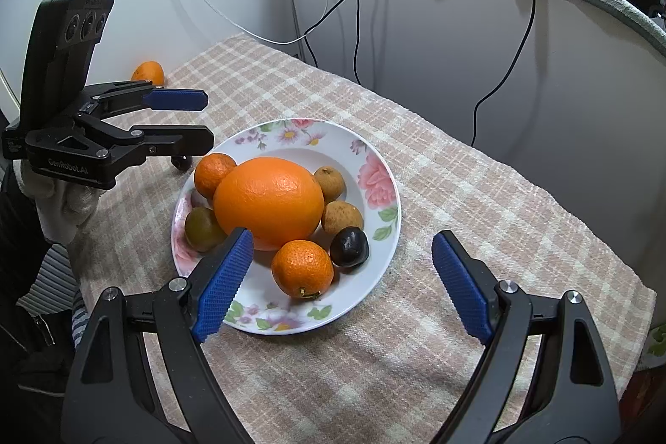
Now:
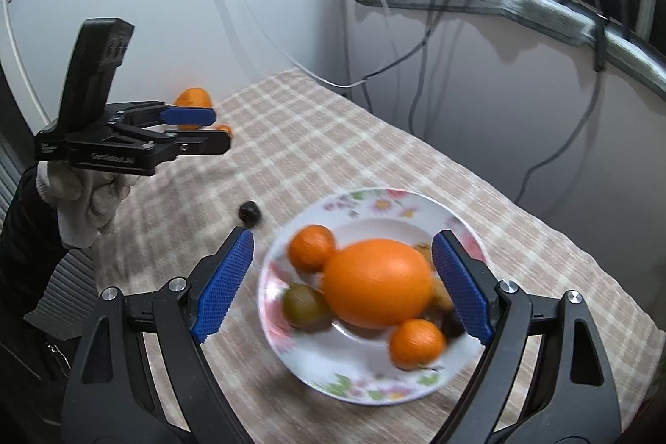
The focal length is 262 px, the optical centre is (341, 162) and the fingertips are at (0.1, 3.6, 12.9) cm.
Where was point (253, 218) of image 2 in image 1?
[184, 163]
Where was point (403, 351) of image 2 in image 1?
[281, 272]
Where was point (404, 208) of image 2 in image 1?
[310, 136]
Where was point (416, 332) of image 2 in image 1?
[295, 251]
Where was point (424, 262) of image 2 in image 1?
[313, 182]
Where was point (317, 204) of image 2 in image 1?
[229, 140]
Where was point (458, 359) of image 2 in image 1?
[356, 291]
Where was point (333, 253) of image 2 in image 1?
[225, 175]
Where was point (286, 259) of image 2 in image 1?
[195, 189]
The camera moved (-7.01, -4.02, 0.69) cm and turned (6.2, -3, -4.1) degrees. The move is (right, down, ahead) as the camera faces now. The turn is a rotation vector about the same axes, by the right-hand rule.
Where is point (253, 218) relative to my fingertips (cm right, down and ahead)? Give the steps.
Match in image 1: (184, 163)
Lens distortion: too large to triangulate
Depth ≈ 24.5 cm
Right of the camera ≈ -8.7 cm
Down from the camera ≈ 5.5 cm
Offset = (right, down, depth) − fingertips = (-8.7, 5.5, 24.5) − (0.1, 3.6, 12.9) = (-8.8, 1.9, 11.6) cm
Between the fingers? no
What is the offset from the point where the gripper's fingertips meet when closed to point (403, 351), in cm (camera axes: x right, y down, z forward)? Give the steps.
Match in image 1: (281, 272)
Lens distortion: too large to triangulate
Depth ≈ 12.5 cm
Right of the camera ≈ 3.8 cm
Down from the camera ≈ 11.6 cm
Offset = (right, down, depth) − fingertips = (3.8, 11.6, 12.5) − (0.1, 3.6, 12.9) = (3.7, 8.0, -0.4) cm
Between the fingers? no
